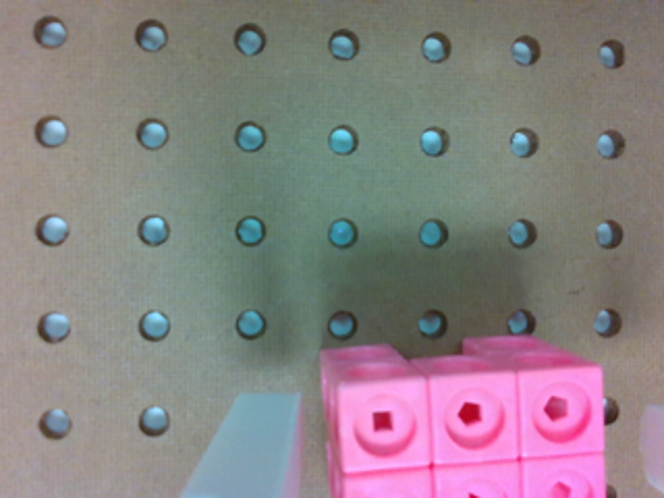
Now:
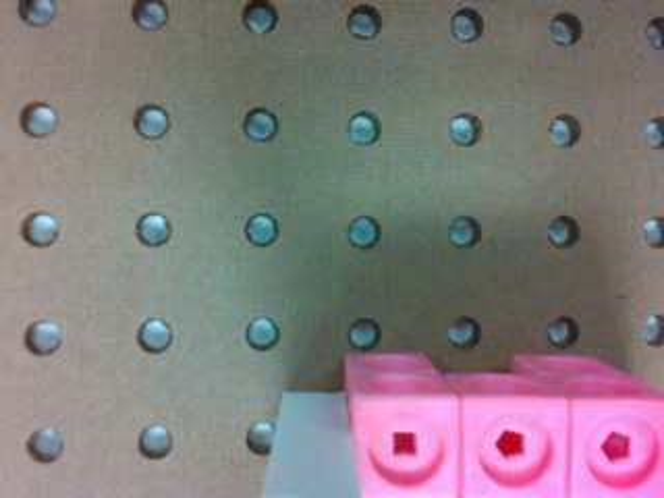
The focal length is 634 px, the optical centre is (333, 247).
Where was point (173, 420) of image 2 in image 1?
[170, 401]
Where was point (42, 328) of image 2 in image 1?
[53, 319]
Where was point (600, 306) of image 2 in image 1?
[556, 300]
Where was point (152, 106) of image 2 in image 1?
[153, 120]
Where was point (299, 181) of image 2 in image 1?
[285, 187]
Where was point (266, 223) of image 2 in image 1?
[255, 224]
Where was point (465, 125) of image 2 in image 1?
[435, 137]
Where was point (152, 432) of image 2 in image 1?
[151, 412]
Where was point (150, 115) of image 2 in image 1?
[151, 127]
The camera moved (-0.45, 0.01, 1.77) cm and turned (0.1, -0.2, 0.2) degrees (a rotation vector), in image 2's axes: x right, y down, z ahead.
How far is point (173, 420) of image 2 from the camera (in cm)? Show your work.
Same point in image 1: (170, 401)
Lens distortion: small
Without the rotation = (170, 401) rotated by (-0.1, 0.2, -0.2) degrees = (173, 403)
Disparity in y = 403 − 420 = -17 px
Pixels from centre = 403 − 247 = 156 px
Depth = (focal length × move down − pixels from centre × move ahead) ÷ disparity = (634 × 0.01 − 156 × 1.77) ÷ (-17) = (6.34 − 276.12) ÷ (-17) = -269.78 ÷ (-17) = 15.9 cm
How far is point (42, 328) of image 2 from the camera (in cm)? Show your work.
Same point in image 1: (53, 319)
Lens distortion: small
Without the rotation = (53, 319) rotated by (-0.1, 0.2, -0.2) degrees = (56, 321)
Disparity in x = 56 − 42 = 14 px
Pixels from centre = 56 − 333 = -277 px
Depth = (focal length × move right − pixels from centre × move ahead) ÷ disparity = (634 × (-0.45) − (-277) × 1.77) ÷ 14 = (-285.3 − (-490.29)) ÷ 14 = 204.99 ÷ 14 = 14.6 cm
